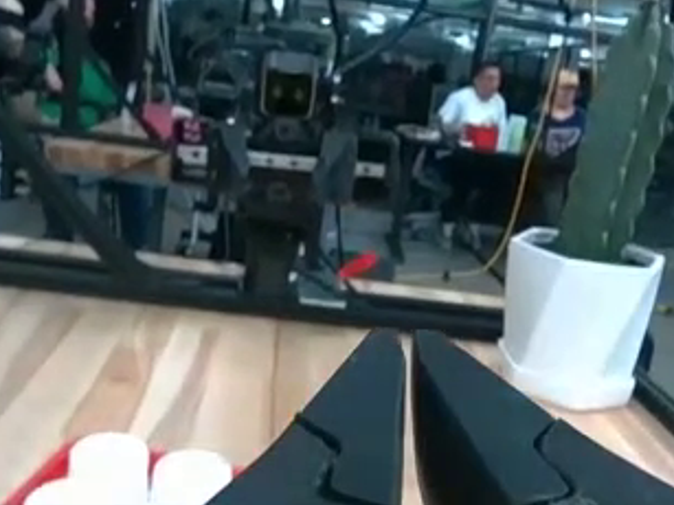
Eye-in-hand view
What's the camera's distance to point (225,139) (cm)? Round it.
58 cm
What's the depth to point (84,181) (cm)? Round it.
171 cm
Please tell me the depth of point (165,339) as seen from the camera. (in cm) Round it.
67 cm
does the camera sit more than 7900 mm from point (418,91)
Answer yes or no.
no
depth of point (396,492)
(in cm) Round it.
6 cm
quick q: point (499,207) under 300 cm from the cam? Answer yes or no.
no
